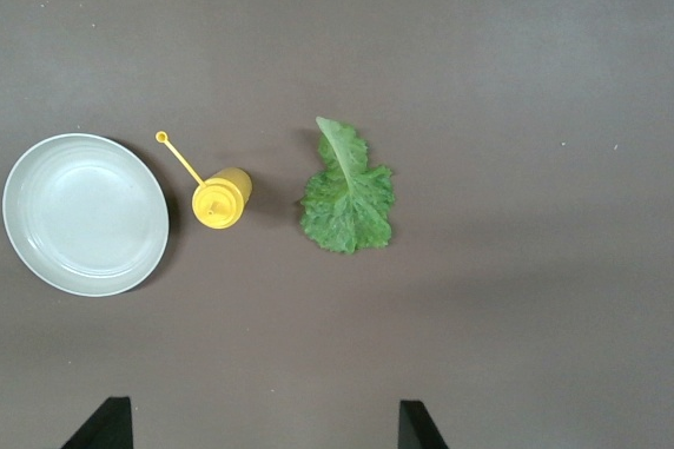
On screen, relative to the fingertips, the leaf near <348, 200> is higher.
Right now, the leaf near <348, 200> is 39.8 centimetres from the gripper tips.
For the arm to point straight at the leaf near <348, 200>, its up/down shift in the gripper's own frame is 6.7 centimetres up.
